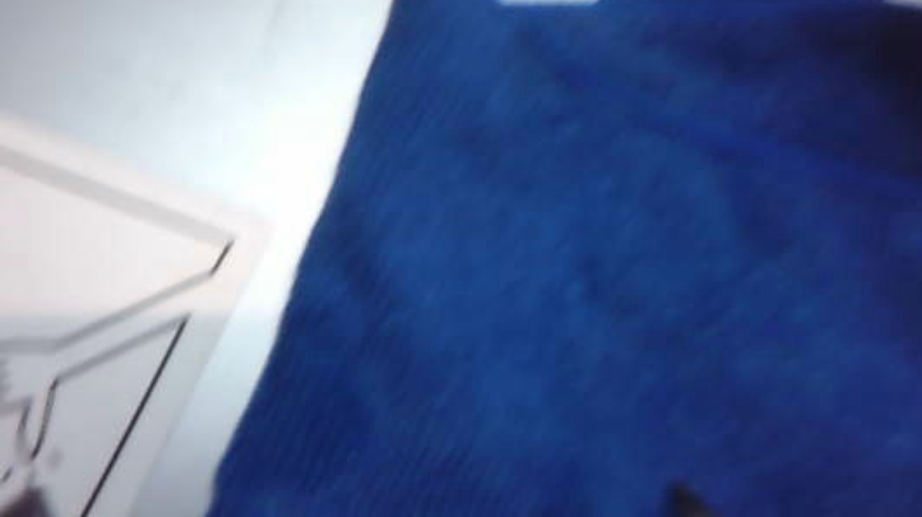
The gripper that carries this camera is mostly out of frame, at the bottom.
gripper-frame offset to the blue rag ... right by 1.9 inches, up by 0.0 inches, forward by 2.4 inches
